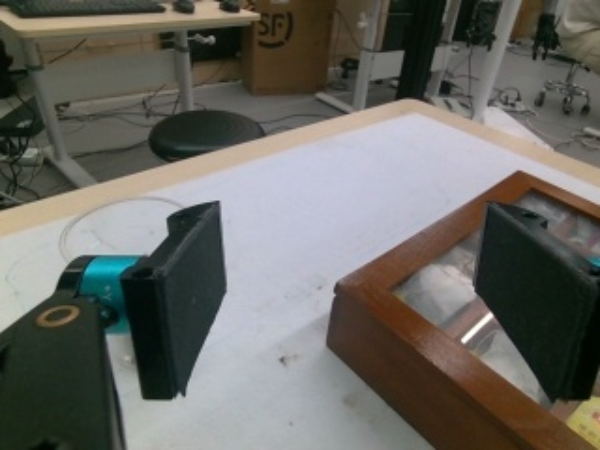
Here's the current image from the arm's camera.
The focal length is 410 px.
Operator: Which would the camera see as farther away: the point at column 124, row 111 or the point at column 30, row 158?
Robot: When the point at column 124, row 111 and the point at column 30, row 158 are compared by camera distance, the farther is the point at column 124, row 111.
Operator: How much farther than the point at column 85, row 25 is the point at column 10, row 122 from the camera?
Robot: Subtracting the depth of the point at column 85, row 25 from that of the point at column 10, row 122 gives 0.78 m.
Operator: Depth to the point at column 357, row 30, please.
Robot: The point at column 357, row 30 appears at a camera distance of 2.94 m.
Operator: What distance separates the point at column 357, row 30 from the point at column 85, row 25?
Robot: Taking depth into account, the point at column 357, row 30 and the point at column 85, row 25 are 2.23 m apart.
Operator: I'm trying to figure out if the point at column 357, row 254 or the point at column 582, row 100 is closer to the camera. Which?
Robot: Checking the point at column 357, row 254 against the point at column 582, row 100, the one with less depth is the point at column 357, row 254.
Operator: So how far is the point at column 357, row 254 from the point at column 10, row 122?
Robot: Between the point at column 357, row 254 and the point at column 10, row 122, the distance is 2.15 m.
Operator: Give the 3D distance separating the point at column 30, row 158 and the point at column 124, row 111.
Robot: A string stretched from the point at column 30, row 158 to the point at column 124, row 111 would measure 0.66 m.
